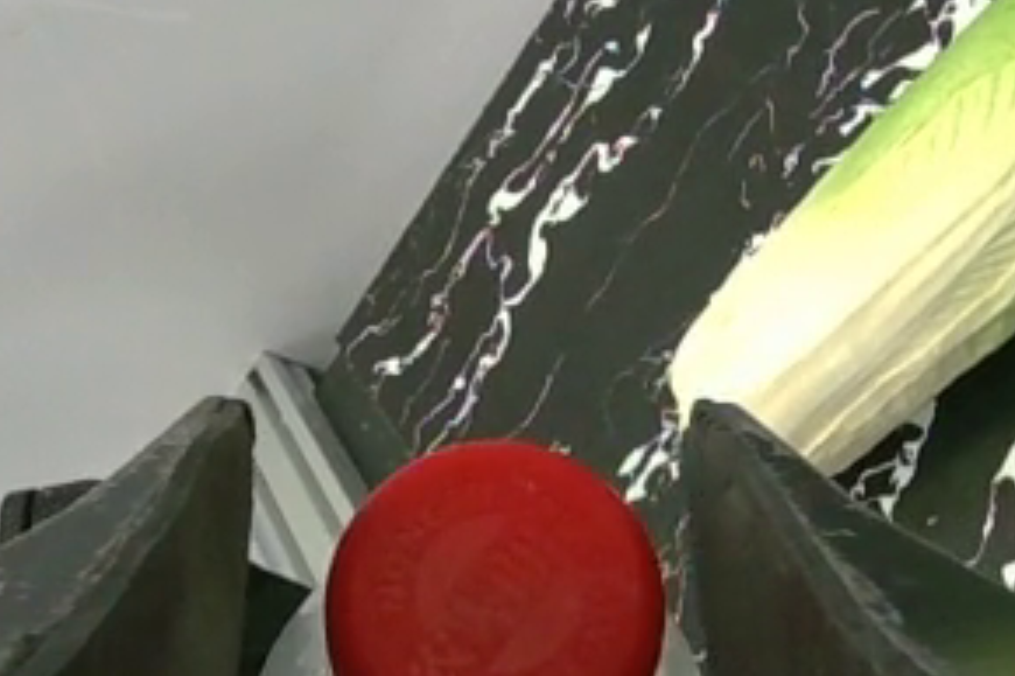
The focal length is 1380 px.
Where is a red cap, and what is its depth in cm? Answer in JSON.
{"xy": [491, 590], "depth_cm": 12.3}
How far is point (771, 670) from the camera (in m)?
0.099
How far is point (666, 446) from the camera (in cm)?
54.2
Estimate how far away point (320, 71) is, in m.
0.720
